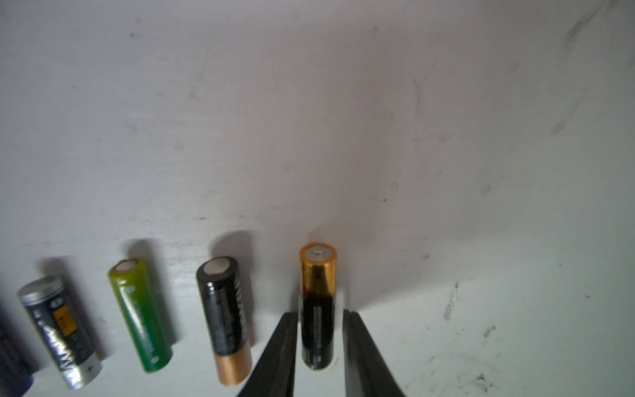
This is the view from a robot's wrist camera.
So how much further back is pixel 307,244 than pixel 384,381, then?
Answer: 2.6 cm
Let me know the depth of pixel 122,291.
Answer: 7.4 cm
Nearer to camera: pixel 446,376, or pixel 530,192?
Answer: Pixel 530,192
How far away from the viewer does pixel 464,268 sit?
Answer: 10.0 cm
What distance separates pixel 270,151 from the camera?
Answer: 7.4 cm
